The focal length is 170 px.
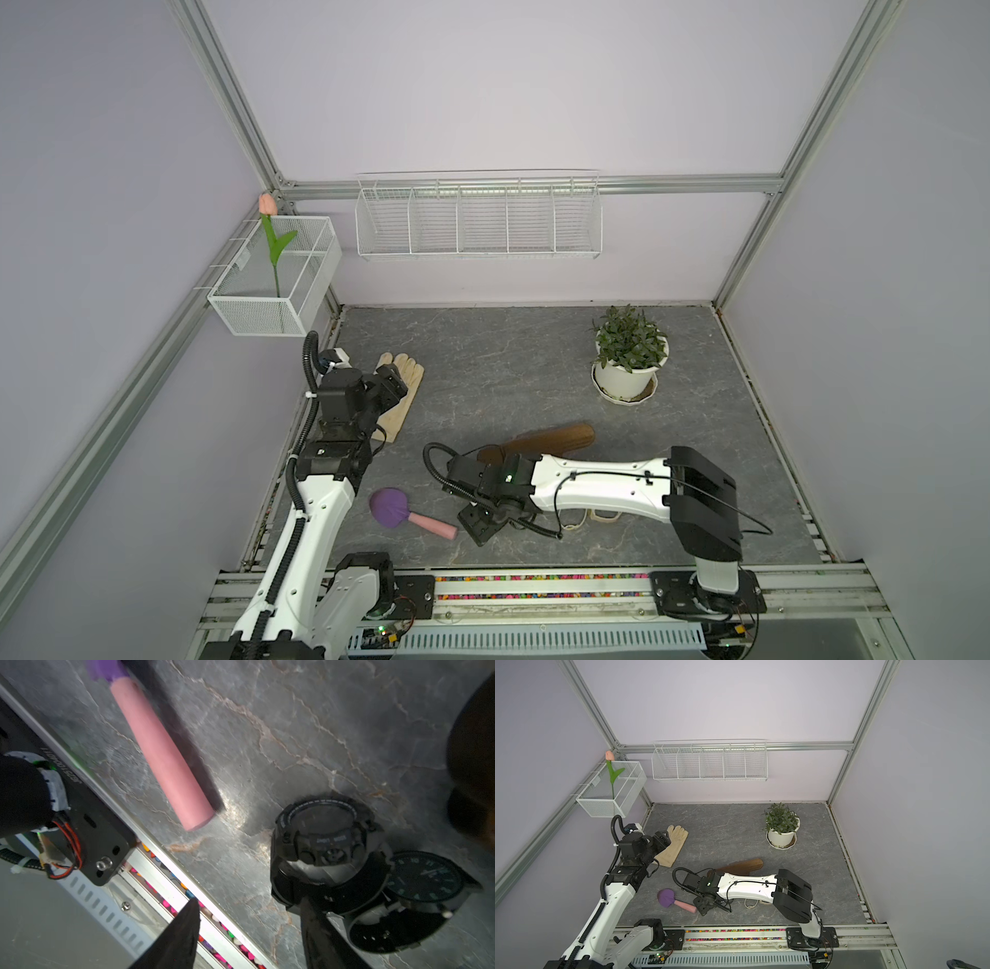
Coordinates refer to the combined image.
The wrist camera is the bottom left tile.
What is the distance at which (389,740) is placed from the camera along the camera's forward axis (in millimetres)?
113

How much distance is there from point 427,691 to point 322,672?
0.207ft

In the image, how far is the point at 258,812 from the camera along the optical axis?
13.9 centimetres

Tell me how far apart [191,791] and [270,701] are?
80 millimetres

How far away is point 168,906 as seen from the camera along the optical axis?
181mm

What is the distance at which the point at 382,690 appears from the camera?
10.8cm

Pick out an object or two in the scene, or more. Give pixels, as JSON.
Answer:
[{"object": "chunky black watch", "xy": [321, 837]}]

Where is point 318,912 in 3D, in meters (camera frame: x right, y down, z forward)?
(0.034, 0.046, 0.083)

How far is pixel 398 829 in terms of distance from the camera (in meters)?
0.124

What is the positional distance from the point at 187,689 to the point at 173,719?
0.023 m

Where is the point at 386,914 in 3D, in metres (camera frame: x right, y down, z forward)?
(0.111, 0.078, 0.139)

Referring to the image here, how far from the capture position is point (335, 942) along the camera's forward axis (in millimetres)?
67

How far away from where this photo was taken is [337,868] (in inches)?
5.37

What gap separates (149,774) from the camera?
0.489 feet

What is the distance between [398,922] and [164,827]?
0.202 meters

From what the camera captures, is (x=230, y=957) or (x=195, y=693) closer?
(x=195, y=693)

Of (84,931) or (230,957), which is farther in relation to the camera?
(84,931)

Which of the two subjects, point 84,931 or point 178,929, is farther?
point 84,931
